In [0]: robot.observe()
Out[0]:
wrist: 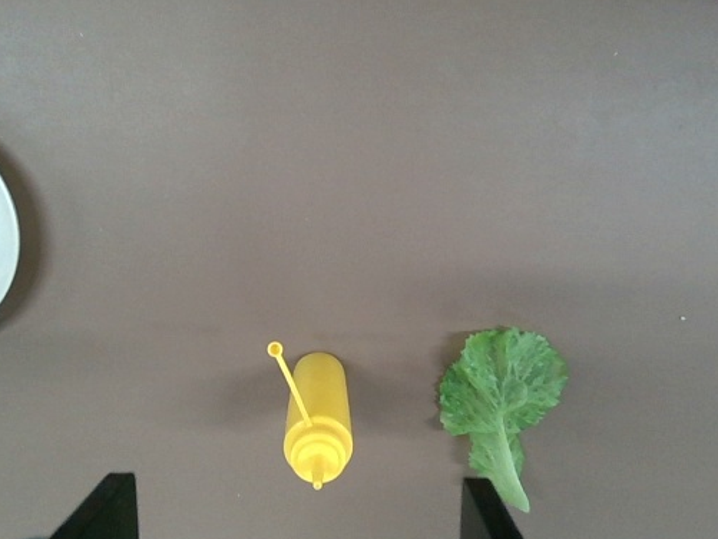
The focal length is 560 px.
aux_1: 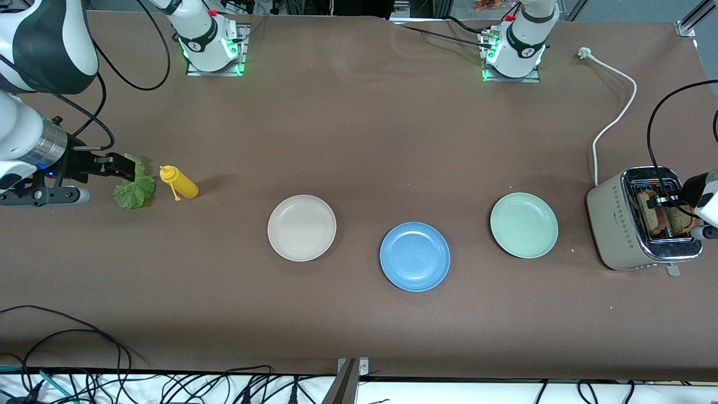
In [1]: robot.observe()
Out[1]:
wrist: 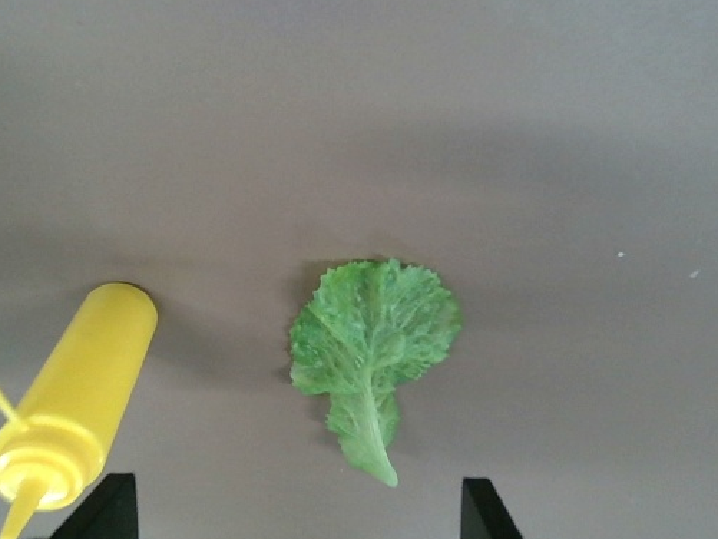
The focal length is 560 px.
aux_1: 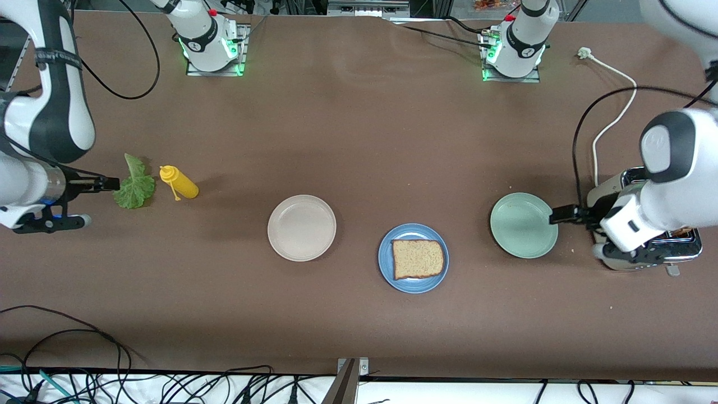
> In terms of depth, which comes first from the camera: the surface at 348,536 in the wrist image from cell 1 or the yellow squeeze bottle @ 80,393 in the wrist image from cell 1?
The yellow squeeze bottle @ 80,393 in the wrist image from cell 1.
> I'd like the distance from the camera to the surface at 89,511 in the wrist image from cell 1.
Roughly 4.9 inches.
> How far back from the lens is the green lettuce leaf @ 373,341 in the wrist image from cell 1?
Roughly 14.8 inches.
